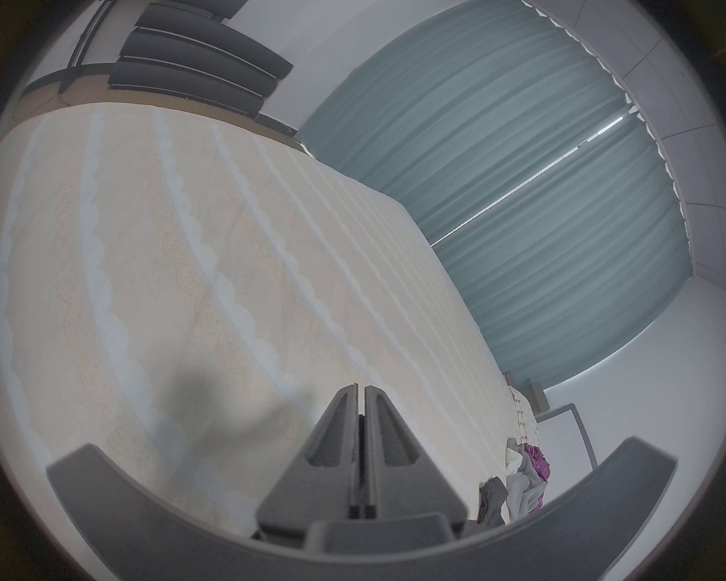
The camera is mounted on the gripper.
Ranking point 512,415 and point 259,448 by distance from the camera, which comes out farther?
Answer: point 512,415
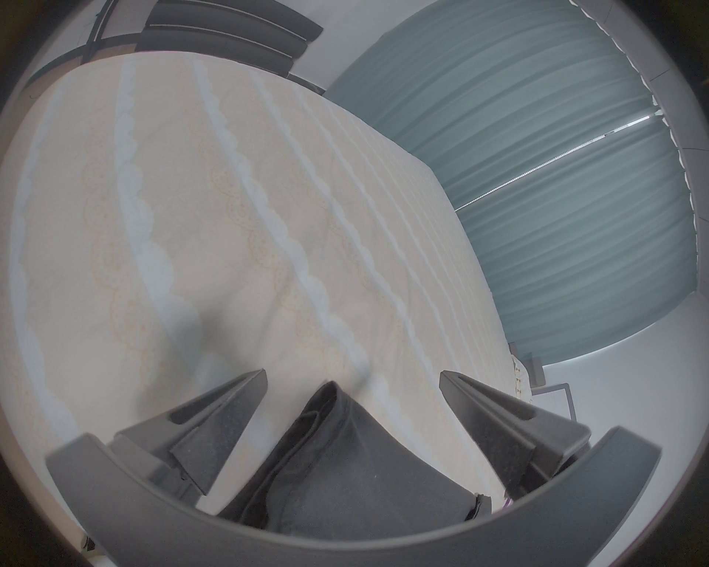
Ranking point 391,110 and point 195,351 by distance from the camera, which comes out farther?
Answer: point 391,110
